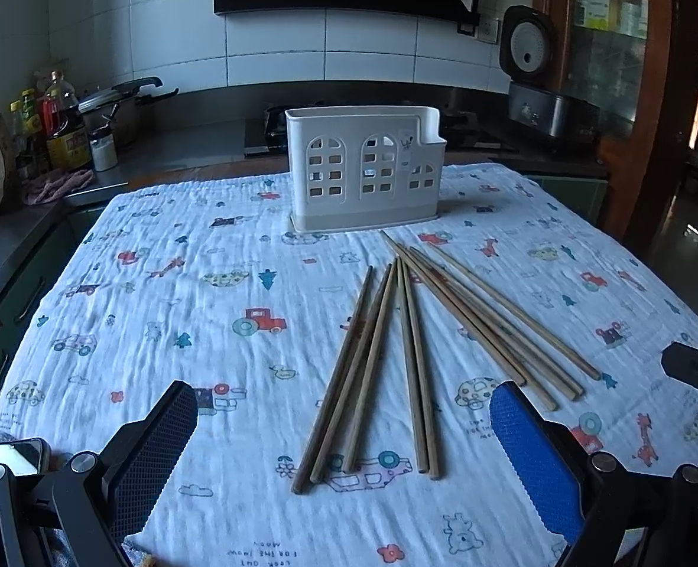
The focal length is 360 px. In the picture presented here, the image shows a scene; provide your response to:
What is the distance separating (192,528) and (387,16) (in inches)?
53.78

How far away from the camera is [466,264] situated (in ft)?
1.26

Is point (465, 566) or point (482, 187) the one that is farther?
point (482, 187)

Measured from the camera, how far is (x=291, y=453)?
0.686 ft

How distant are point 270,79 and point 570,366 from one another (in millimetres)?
1179

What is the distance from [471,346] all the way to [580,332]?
0.12 m

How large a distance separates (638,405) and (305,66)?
4.063 ft

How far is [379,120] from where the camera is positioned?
37.1 cm

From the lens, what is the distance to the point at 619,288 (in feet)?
1.18

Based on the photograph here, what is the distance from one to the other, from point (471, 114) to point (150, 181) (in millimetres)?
902

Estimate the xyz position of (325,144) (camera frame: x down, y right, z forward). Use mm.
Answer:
(-150, -25, 376)

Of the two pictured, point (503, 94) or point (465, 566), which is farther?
point (503, 94)

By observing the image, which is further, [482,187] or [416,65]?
[416,65]

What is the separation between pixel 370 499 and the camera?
185 mm

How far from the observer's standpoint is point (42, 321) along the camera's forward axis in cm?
28.1

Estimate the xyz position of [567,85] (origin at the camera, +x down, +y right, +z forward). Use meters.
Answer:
(-0.772, 0.859, 1.084)

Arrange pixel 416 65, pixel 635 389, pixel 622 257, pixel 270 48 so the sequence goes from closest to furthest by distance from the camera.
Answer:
pixel 635 389 < pixel 622 257 < pixel 270 48 < pixel 416 65

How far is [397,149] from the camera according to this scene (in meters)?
0.40

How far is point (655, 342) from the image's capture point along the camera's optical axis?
0.28 m

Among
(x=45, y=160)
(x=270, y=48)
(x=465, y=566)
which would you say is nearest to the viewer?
(x=465, y=566)

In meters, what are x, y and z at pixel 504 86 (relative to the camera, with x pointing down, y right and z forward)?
(-0.805, 0.639, 1.239)

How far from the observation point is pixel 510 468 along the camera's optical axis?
0.648ft

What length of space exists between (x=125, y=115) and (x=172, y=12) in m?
0.39
